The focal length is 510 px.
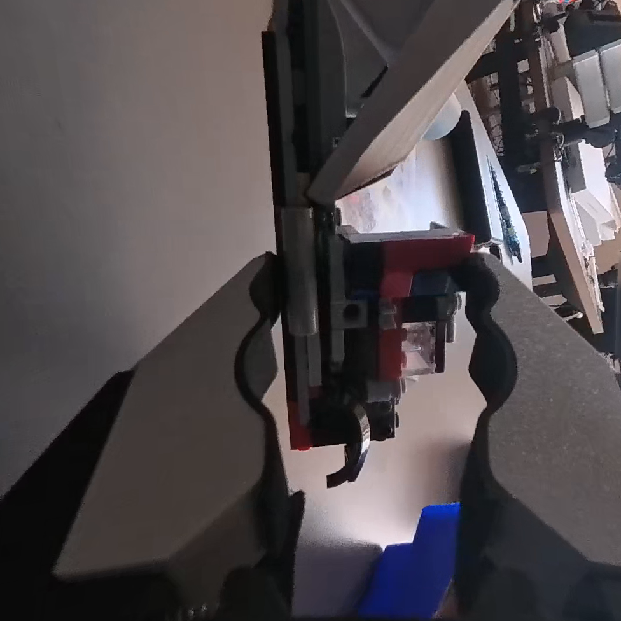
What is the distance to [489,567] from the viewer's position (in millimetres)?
72

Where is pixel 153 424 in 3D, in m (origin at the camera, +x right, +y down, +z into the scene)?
(-0.023, 0.018, 0.085)

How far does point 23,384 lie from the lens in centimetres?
13.5

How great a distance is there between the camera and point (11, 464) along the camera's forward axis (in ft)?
0.427

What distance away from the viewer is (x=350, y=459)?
0.148 meters

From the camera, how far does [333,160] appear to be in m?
0.124

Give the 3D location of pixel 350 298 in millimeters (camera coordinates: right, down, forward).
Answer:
(12, -4, 133)

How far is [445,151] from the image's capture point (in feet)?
1.510

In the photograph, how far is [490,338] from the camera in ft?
0.326

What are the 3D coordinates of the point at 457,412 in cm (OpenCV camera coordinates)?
(11.6, 7.6, 37.6)

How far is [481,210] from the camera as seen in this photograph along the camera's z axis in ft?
1.542

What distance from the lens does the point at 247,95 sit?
22.8 centimetres
